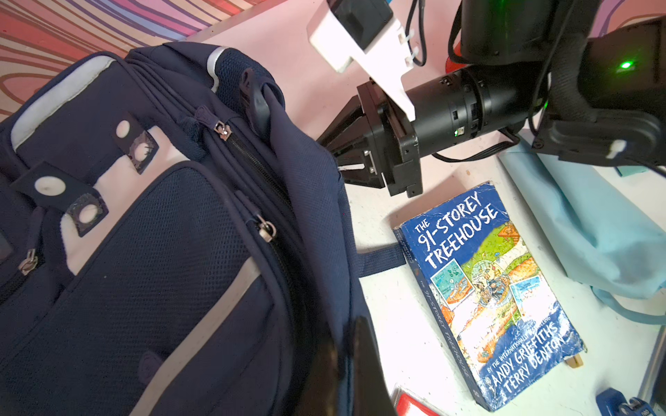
- If the photo were rotated 360 degrees, which side would the blue paperback book end up on, right or left?
= right
- If objects in the photo were listed from top to bottom, which of the blue paperback book or the zip slider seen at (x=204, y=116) would come earlier?
= the zip slider
- Cropping away the upper part of the picture bit by bit, which of the blue paperback book or the zip slider is the last to remain?
= the blue paperback book
- In image terms, which way, left or right, should the gripper shift to go from the zip slider over to the blue paperback book?
= right
- If the image were cropped to keep only x < width / 2, would the part of the bag seen at (x=153, y=130) be cut out?
= no
